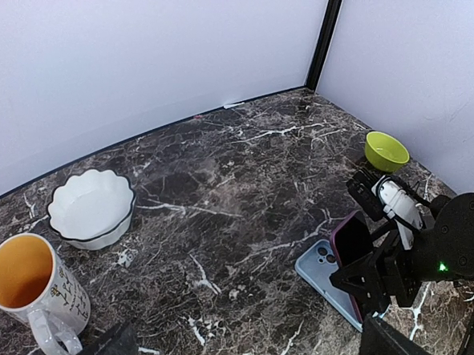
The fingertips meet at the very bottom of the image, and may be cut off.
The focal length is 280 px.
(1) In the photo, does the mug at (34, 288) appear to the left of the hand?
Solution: Yes
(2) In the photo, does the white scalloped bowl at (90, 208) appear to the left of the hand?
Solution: Yes
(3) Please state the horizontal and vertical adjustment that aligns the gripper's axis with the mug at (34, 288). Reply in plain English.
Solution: The in-plane displacement from the gripper axis to the mug at (34, 288) amounts to 25.1 cm left and 11.8 cm down.
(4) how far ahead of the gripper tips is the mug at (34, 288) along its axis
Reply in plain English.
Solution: The remaining forward travel before the fingers are even with the mug at (34, 288) is 11.7 cm.
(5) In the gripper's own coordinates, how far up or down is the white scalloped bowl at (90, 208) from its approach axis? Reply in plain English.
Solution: The gripper's vertical error to the white scalloped bowl at (90, 208), expressed in its own frame, is 9.2 cm down.
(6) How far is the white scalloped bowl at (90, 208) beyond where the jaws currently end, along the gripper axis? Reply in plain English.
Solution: Ignoring sideways offset, the white scalloped bowl at (90, 208) is ahead of the fingertips along the gripper's pointing direction by 28.0 cm.
